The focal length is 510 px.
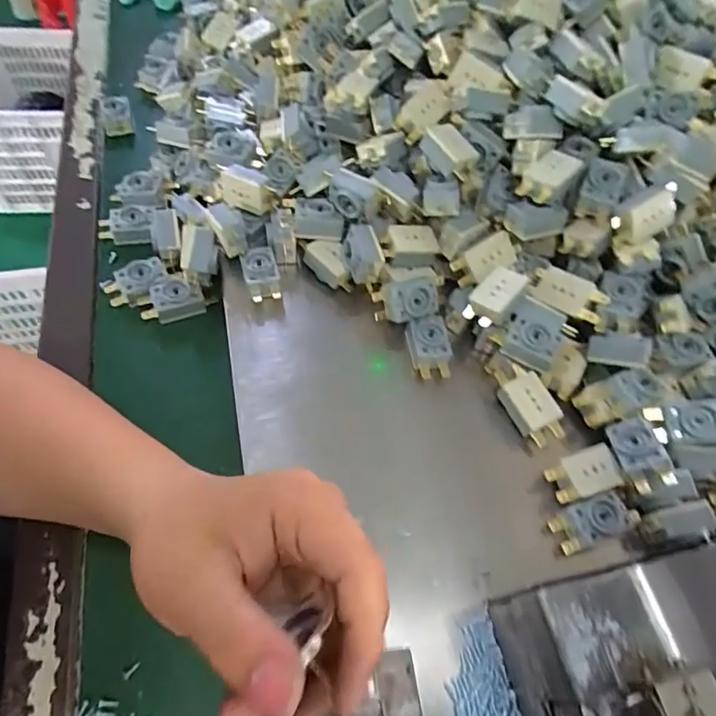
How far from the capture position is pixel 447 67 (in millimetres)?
430

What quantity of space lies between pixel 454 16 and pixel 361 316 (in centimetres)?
26.8

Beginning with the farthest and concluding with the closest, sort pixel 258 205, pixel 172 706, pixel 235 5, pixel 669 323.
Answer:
1. pixel 235 5
2. pixel 258 205
3. pixel 669 323
4. pixel 172 706

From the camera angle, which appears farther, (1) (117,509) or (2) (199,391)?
(2) (199,391)

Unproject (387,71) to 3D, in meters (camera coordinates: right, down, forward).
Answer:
(0.026, -0.249, 0.446)

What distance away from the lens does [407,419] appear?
0.380 meters

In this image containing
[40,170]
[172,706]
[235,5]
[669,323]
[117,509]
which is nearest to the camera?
[117,509]

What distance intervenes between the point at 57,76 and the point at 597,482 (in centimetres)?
182.0

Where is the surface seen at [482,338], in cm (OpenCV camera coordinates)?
(9.4, -1.5, 38.7)

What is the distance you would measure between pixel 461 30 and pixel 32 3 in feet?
7.639

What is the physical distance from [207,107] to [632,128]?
36.4 centimetres

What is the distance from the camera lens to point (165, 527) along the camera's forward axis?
20.3cm

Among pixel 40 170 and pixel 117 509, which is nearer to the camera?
pixel 117 509

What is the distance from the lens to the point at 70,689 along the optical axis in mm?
281

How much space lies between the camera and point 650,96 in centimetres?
39.0

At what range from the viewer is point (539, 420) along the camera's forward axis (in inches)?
13.90

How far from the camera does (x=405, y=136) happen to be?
1.338 ft

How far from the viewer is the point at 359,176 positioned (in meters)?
0.397

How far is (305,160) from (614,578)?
358 mm

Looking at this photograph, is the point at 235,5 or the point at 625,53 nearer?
the point at 625,53

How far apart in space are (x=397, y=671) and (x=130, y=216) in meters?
0.398

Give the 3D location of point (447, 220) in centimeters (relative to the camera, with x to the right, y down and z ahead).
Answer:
(6.8, -10.4, 39.0)

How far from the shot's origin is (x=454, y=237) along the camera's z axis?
383 mm
